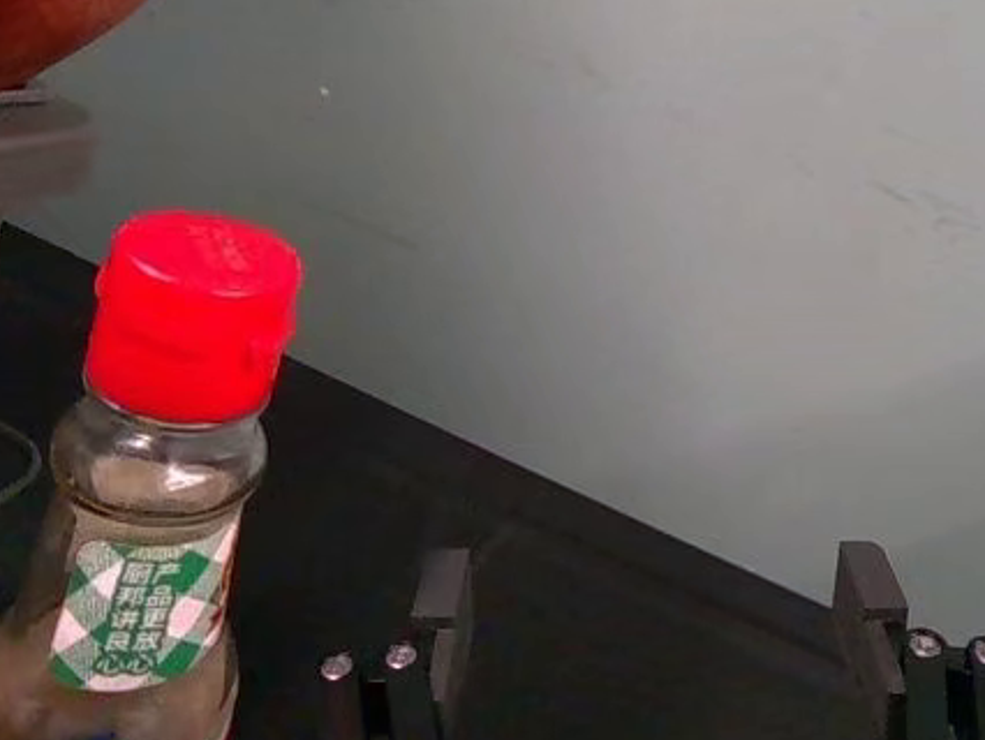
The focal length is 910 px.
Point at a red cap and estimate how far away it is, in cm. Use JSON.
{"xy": [193, 324], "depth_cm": 13.8}
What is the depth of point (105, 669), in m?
0.164
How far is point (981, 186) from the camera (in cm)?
63.2
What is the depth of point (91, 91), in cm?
76.1
